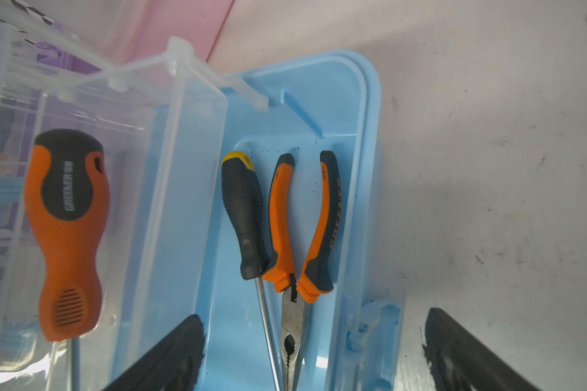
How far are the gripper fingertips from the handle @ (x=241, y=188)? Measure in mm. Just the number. 108
